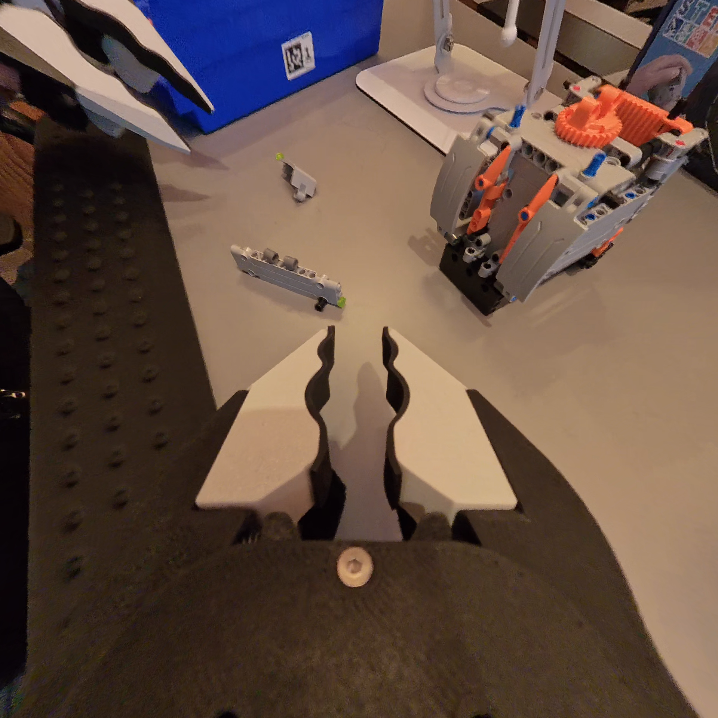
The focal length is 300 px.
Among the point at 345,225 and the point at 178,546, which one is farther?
the point at 345,225

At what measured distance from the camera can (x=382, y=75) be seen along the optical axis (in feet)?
1.201

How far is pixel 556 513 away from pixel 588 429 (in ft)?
0.523

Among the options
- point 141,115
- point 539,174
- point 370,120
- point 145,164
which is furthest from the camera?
point 370,120

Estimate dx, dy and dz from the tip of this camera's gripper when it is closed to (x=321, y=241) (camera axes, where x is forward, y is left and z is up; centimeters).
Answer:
(10.6, 3.3, 8.6)

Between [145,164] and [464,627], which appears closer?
[464,627]

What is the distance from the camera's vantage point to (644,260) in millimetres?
240

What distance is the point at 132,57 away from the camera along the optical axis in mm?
229

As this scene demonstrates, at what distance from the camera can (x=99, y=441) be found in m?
0.168

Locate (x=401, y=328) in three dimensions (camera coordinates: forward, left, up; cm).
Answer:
(22.0, -3.1, 2.2)

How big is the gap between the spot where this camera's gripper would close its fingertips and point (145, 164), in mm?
304

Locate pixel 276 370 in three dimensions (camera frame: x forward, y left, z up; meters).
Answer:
(0.102, 0.028, -0.004)

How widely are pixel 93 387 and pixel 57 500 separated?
0.062 metres

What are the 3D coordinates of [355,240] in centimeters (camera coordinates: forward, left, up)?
(25.7, 0.3, 10.1)

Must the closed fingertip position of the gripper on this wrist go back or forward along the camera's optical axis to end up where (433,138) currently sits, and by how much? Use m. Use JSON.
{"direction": "forward", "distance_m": 0.158}

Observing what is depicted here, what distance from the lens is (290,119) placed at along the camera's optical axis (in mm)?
339

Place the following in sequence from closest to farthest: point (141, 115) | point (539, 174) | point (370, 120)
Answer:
point (539, 174)
point (141, 115)
point (370, 120)

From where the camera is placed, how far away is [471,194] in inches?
7.89

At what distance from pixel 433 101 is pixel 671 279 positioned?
291 millimetres

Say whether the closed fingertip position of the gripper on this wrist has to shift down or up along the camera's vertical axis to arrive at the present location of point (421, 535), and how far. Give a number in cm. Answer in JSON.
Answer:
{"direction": "down", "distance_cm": 4.9}

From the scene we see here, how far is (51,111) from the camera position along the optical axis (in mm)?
228

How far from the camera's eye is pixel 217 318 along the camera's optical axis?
0.741 feet

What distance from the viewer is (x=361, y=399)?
0.197 metres

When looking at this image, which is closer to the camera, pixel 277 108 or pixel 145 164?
pixel 145 164

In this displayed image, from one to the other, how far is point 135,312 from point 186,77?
184 mm

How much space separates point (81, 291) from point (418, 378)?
0.821 ft

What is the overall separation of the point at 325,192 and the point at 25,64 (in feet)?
0.650
